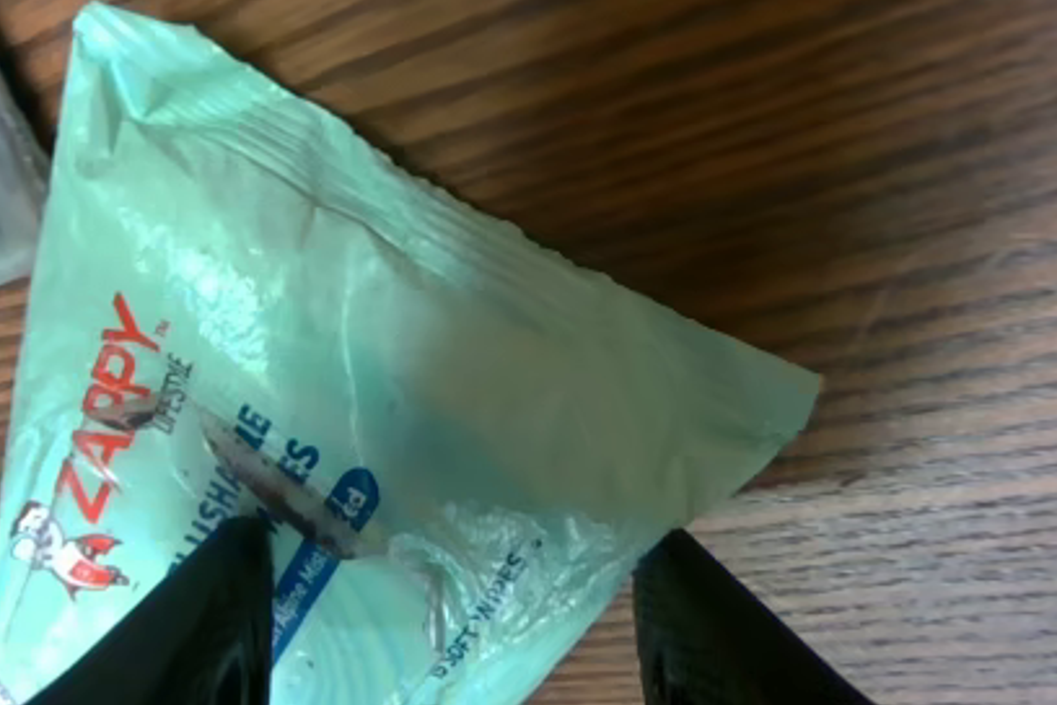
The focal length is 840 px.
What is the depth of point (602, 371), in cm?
8.5
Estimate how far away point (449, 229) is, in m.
0.089
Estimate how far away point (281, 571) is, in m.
0.092
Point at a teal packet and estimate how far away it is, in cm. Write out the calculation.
Location: (312, 333)
Edges: (18, 364), (693, 515)
Span in the image = √((693 − 18)² + (515 − 364)²) = 692 px
Actual span ≈ 7.9 cm
Distance from the camera = focal length × actual span / span in the image = 840 × 7.9 / 692 = 9.6 cm
